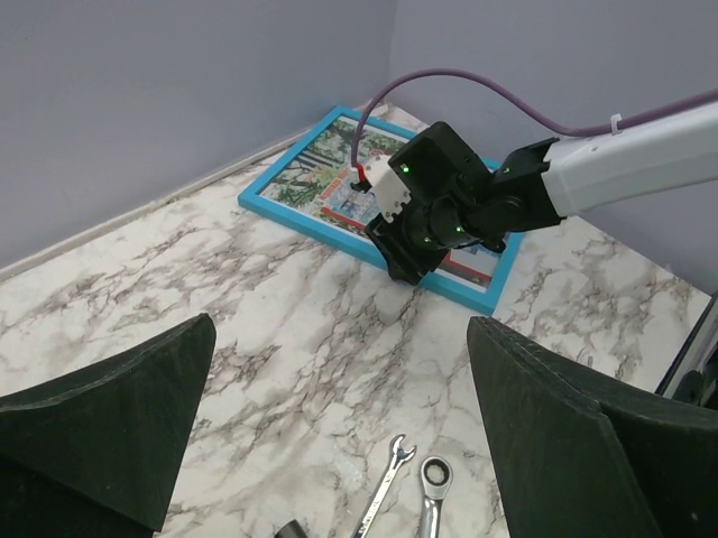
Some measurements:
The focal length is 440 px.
**I'd like to know the distance between the spot at pixel (138,280) and the spot at pixel (72,40). I need it in centimeters. Digits only.**
30.2

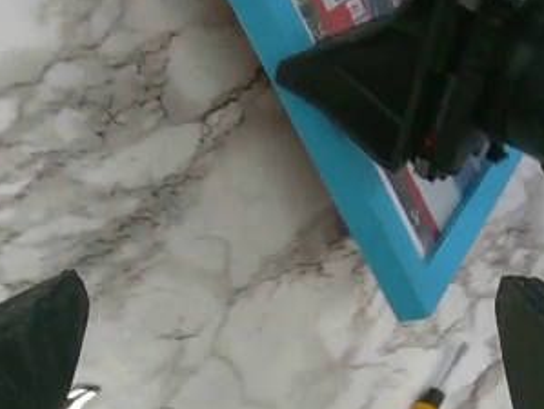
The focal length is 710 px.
**I'd like to know the distance between the spot at pixel (93,380) and the spot at pixel (337,124). I need it in centimeters. Digits only.**
18.2

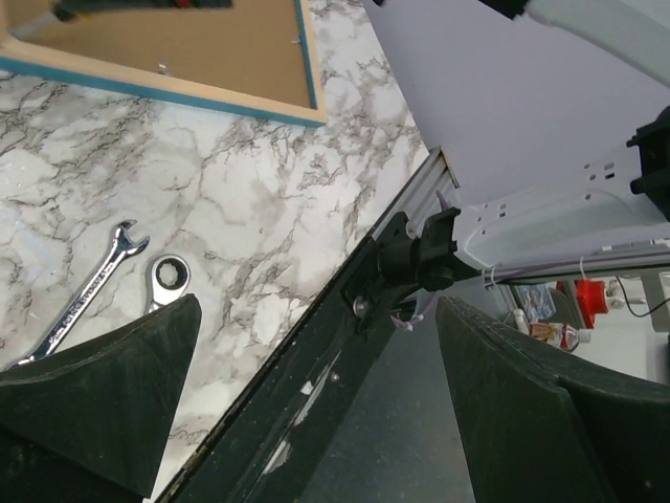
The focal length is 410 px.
**I'd like to know the distance between the spot at pixel (266,23) and the spot at pixel (565,348). I need it in centimeters. Digits only.**
91.5

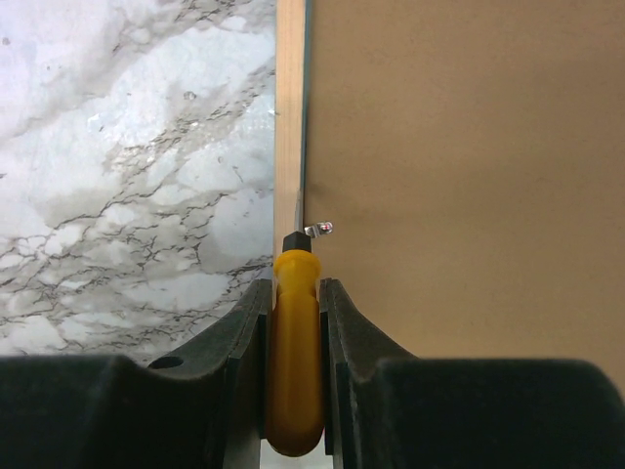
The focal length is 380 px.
**I'd like to know the distance between the spot at pixel (124,297) and the spot at pixel (284,333). I need it in centimeters. Digits only.**
21.3

